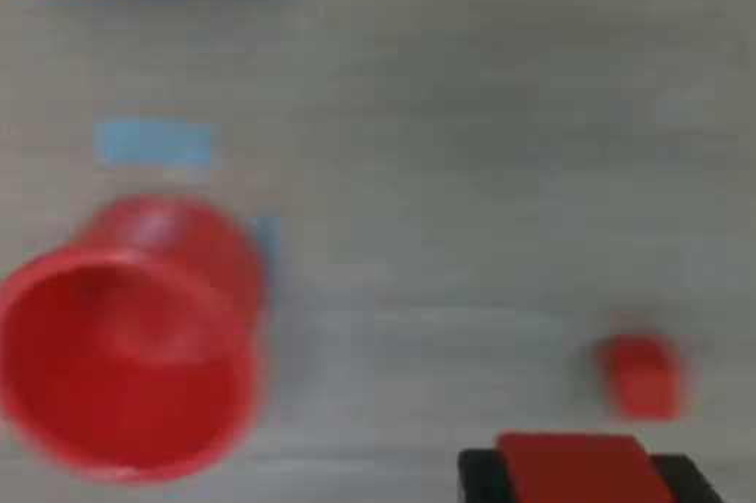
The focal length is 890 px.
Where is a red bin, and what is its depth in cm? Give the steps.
Position in the image: (119, 339)
Endpoints: (114, 480), (128, 199)
Apparent size = √((128 − 114)² + (480 − 199)²) = 281 px
Physical size ≈ 10.5 cm
Depth = focal length × physical size / apparent size = 890 × 10.5 / 281 = 33.3 cm
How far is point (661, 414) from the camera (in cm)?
36.4
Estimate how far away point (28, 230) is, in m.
0.366
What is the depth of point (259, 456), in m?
0.408
